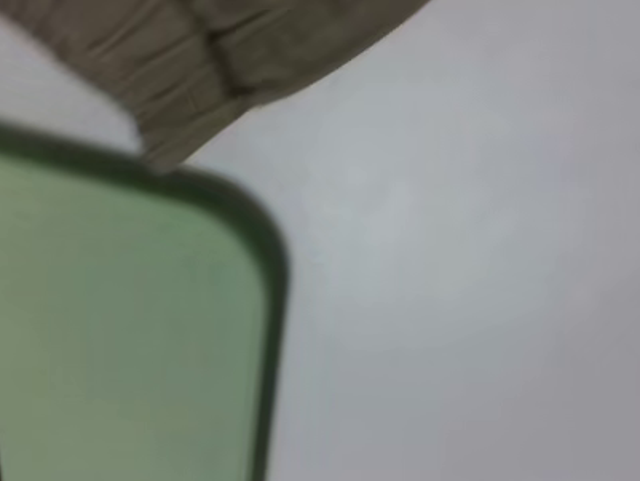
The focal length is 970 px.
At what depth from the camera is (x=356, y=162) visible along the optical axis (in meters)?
0.320

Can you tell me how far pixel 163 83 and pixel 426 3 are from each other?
89mm

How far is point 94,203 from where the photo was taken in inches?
14.06

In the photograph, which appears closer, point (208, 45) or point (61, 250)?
point (208, 45)

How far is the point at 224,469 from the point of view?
387 millimetres

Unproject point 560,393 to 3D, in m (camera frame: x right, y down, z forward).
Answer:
(0.082, 0.052, 0.330)

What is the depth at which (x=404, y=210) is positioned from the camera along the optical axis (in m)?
0.321

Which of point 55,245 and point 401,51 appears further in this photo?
point 55,245

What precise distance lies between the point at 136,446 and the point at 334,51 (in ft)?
0.619

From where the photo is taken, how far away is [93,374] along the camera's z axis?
1.278 feet

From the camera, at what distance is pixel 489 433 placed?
345 mm

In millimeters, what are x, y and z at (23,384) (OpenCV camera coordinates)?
(-122, 59, 403)

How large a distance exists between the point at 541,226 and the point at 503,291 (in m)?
0.027

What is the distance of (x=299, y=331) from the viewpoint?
13.93 inches

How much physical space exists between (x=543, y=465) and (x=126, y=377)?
16.2 cm

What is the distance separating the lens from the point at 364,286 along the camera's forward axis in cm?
33.8

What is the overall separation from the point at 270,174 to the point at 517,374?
0.109 meters

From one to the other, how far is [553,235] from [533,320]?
3.1cm

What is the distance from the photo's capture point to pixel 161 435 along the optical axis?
1.283ft

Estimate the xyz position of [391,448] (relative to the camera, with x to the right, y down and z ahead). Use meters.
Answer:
(0.027, 0.077, 0.361)
